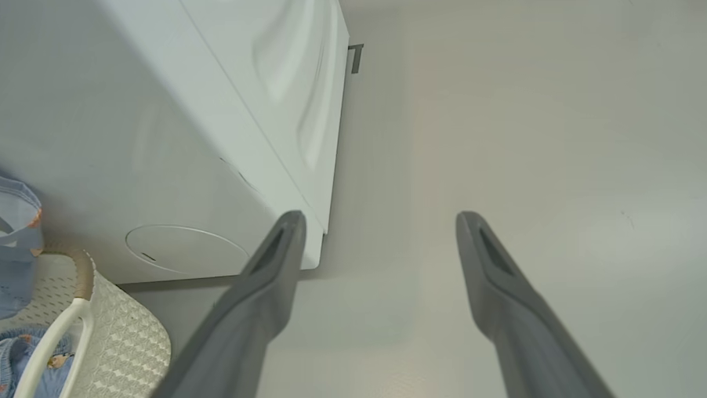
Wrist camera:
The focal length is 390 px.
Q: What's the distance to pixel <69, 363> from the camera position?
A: 396 mm
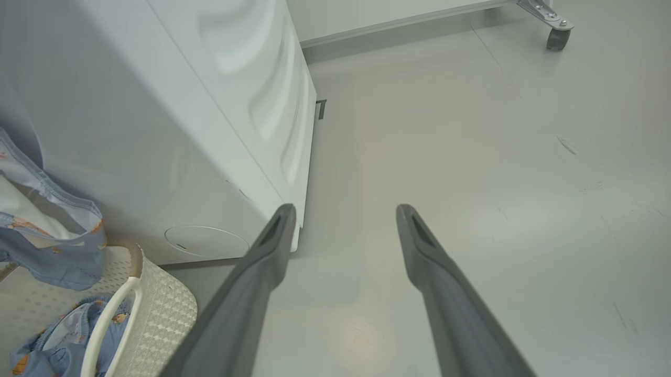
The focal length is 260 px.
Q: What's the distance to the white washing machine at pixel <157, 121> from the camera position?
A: 191 mm
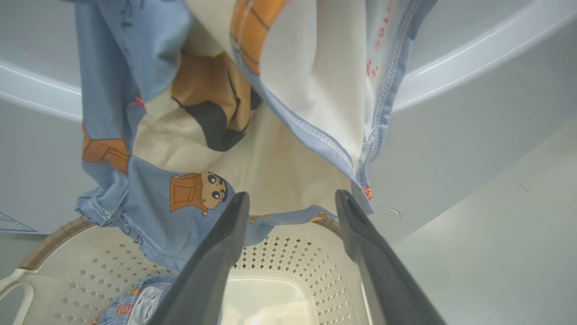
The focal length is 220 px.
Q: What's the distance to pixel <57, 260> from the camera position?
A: 180 mm
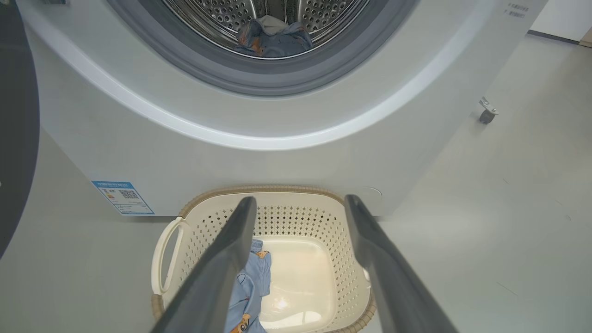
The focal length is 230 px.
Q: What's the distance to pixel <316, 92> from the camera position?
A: 268 mm
